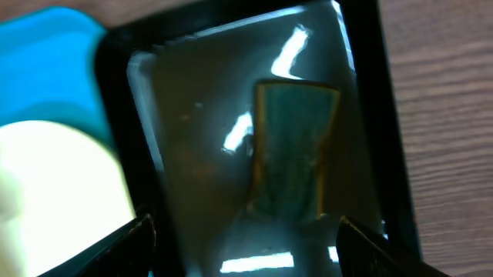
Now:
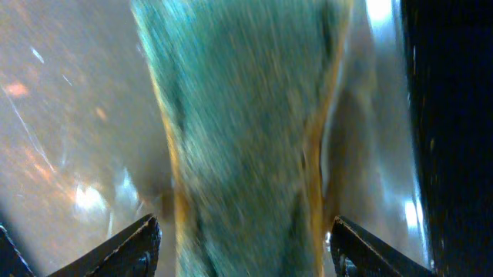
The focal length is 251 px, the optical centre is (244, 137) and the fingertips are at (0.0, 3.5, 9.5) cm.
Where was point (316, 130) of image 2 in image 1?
[322, 143]
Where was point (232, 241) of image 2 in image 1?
[283, 183]
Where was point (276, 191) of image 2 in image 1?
[303, 164]
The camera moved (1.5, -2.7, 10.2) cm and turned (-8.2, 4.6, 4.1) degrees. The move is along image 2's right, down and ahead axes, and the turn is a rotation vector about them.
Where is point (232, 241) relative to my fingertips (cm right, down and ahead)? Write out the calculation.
Match in image 1: (283, 183)
Lens distortion: small
Corrected for the turn = (283, 183) rotated by (8.2, -4.6, -4.1) degrees = (264, 144)
Parallax in y = 144 - 241 = -97 px
Pixels from centre = 144 - 137 = 7 px
Depth = (focal length × move down - pixels from centre × move ahead) / parallax = (251 × (-2.7) - 7 × 10.2) / (-97) = (-677.7 - 71.4) / (-97) = -749.1 / (-97) = 7.7 cm
Right of the camera = (x - centre x) × depth / focal length = (232 - 244) × 7.7 / 251 = -0.4 cm
Down from the camera = (y - centre y) × depth / focal length = (241 - 137) × 7.7 / 251 = 3.2 cm
From the fingertips = (right, down, depth) - fingertips = (-0.4, 3.2, 7.7) - (0.0, 3.5, 9.5) = (-0.4, -0.3, -1.8) cm
Between the fingers? yes
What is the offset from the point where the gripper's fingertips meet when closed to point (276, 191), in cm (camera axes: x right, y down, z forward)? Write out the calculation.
Match in image 1: (303, 164)
Lens distortion: small
Corrected for the turn = (303, 164) rotated by (8.2, -4.6, -4.1) degrees = (282, 124)
Parallax in y = 124 - 191 = -67 px
Pixels from centre = 124 - 137 = -13 px
Depth = (focal length × move down - pixels from centre × move ahead) / parallax = (251 × (-2.7) - (-13) × 10.2) / (-67) = (-677.7 - (-132.6)) / (-67) = -545.1 / (-67) = 8.1 cm
Right of the camera = (x - centre x) × depth / focal length = (276 - 244) × 8.1 / 251 = 1.0 cm
Down from the camera = (y - centre y) × depth / focal length = (191 - 137) × 8.1 / 251 = 1.7 cm
From the fingertips = (right, down, depth) - fingertips = (1.0, 1.7, 8.1) - (0.0, 3.5, 9.5) = (1.0, -1.8, -1.4) cm
Between the fingers? no
